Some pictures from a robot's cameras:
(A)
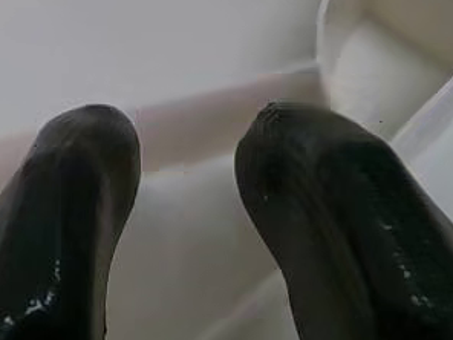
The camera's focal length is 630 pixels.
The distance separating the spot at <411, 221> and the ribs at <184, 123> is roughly 6.9 cm.
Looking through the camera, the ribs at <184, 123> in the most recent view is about 12.8 cm away.
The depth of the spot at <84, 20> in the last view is 14.3 cm.
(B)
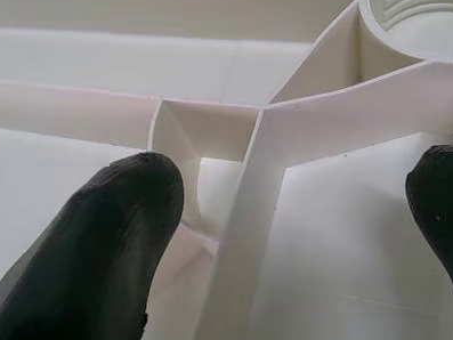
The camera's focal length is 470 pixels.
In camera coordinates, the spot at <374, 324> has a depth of 11.9 cm.
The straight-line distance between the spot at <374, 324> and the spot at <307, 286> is 2.1 cm.
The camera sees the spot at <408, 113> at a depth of 13.4 cm.
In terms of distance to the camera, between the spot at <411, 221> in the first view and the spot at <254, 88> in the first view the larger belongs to the spot at <254, 88> in the first view.
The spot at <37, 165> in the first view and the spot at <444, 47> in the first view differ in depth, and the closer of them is the spot at <37, 165> in the first view.
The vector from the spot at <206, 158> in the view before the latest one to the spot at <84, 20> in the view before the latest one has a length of 4.8 cm.
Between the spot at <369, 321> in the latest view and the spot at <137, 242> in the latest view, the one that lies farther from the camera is the spot at <369, 321> in the latest view.
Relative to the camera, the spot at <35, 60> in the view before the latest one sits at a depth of 14.1 cm.
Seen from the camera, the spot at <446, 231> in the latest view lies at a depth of 8.7 cm.
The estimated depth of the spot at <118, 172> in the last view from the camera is 8.4 cm.
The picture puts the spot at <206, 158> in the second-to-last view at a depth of 12.6 cm.
